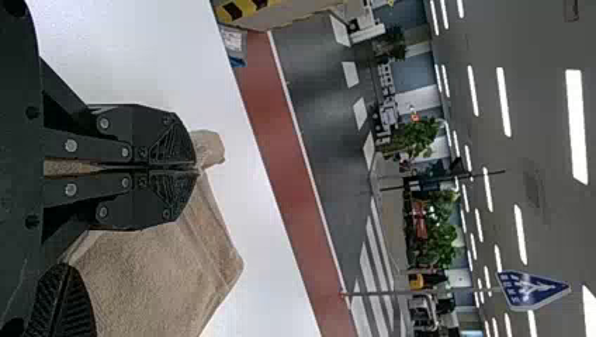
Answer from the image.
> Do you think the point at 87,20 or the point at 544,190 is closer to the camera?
The point at 87,20
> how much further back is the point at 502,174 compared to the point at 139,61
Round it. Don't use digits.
Six hundred one centimetres
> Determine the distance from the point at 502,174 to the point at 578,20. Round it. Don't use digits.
Four hundred nine centimetres
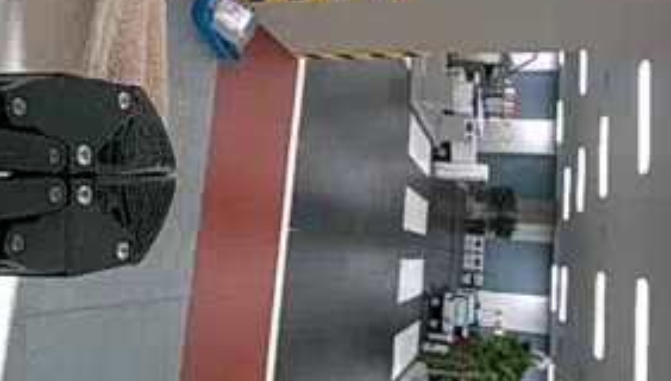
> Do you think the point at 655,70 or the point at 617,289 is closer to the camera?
The point at 655,70
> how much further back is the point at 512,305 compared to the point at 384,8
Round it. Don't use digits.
One thousand thirty-nine centimetres
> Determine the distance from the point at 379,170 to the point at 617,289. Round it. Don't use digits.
Three hundred eighty-eight centimetres
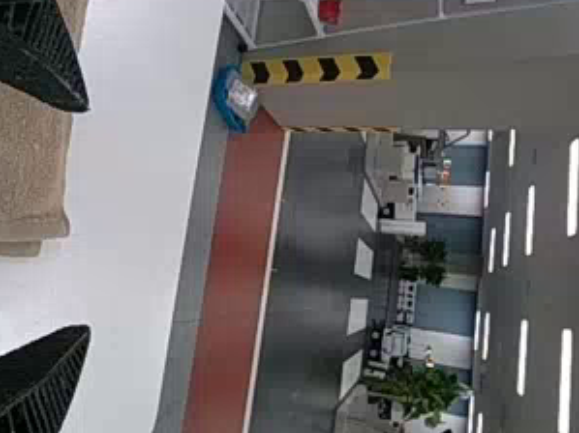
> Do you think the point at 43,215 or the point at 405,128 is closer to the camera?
The point at 43,215
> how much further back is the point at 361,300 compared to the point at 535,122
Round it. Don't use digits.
Four hundred ninety-one centimetres
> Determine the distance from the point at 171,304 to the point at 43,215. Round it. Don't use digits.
Eighteen centimetres
